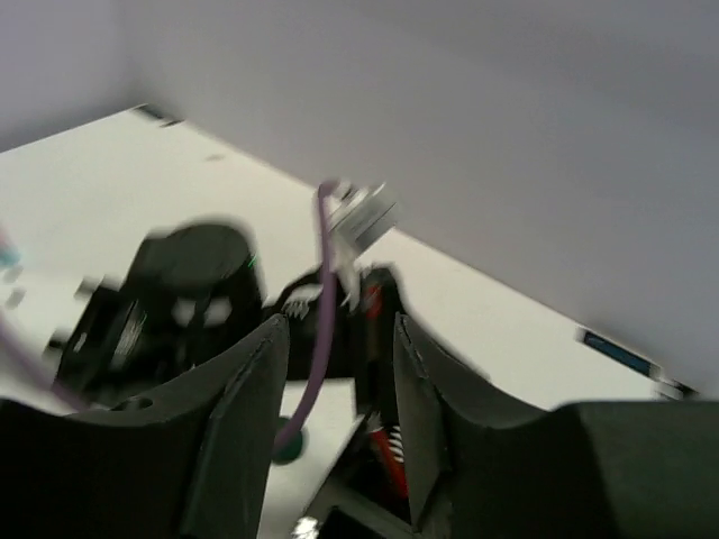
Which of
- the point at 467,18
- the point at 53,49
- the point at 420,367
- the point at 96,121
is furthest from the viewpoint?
the point at 96,121

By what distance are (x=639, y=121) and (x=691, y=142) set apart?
0.183 ft

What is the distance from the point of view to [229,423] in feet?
0.25

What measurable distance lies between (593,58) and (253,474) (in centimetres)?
55.4

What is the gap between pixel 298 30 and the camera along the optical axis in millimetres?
664

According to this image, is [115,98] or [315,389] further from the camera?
[115,98]

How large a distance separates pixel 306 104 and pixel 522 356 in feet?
1.71

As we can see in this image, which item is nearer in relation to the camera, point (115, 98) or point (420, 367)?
point (420, 367)

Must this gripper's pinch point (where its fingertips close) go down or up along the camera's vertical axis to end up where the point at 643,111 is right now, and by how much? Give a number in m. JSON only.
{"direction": "up", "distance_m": 0.198}

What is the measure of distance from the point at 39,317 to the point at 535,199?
662mm

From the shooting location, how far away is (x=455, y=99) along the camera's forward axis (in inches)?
23.20

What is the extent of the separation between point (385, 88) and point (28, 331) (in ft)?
1.86

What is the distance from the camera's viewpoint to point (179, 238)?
0.820 ft

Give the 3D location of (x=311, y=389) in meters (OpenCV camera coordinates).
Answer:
(-0.031, 0.072, 0.281)

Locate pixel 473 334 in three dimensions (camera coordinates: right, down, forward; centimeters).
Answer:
(16.1, 8.2, 62.3)

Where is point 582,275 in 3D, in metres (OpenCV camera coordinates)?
(0.317, -0.001, 0.624)

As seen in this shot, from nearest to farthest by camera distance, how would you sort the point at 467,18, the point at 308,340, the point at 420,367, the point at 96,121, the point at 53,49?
the point at 420,367, the point at 308,340, the point at 467,18, the point at 53,49, the point at 96,121

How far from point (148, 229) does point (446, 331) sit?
479mm

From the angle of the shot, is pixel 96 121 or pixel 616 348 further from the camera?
pixel 96 121

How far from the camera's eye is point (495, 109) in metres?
0.57

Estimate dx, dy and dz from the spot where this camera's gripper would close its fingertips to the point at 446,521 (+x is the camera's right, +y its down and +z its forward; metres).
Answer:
(0.019, 0.019, -0.087)

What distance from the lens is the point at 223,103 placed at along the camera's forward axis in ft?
2.76

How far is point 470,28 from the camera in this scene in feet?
1.74

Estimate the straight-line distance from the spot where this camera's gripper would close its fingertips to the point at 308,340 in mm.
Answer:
132

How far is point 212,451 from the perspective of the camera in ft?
0.22

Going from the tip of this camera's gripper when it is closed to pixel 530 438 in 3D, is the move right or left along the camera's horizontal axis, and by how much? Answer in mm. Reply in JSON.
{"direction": "right", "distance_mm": 21}

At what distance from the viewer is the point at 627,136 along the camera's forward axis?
501 millimetres
